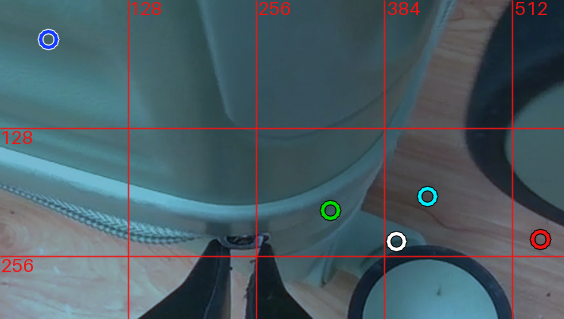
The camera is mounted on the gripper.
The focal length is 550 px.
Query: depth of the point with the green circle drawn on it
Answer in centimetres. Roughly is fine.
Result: 13 cm
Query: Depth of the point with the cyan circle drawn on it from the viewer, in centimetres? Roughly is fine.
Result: 25 cm
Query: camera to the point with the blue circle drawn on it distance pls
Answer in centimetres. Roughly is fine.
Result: 8 cm
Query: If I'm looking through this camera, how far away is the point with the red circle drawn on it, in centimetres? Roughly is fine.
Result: 24 cm
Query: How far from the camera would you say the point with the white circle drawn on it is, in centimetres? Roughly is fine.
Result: 24 cm
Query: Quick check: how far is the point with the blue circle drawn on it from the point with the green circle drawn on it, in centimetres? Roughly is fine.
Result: 7 cm
